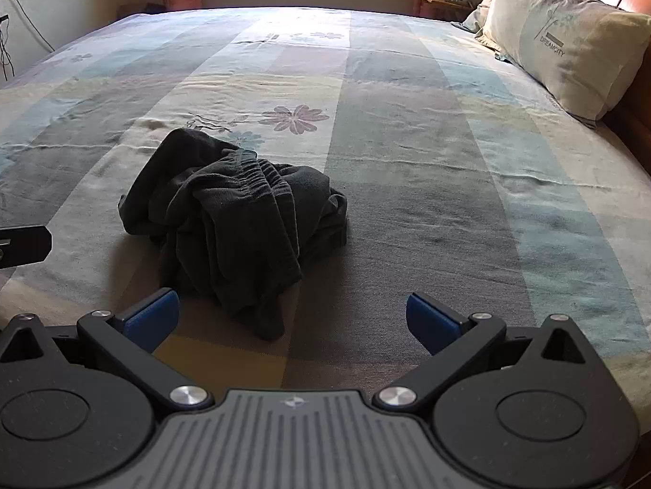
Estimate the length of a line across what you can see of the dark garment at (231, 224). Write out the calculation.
Actual size ~ 12.5 cm
Endpoints: (195, 292), (265, 160)
Size in pixels = sqrt((265 - 195)**2 + (292 - 160)**2) = 149 px
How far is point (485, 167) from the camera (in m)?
0.472
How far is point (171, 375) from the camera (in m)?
0.063
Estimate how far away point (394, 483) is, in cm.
3.7
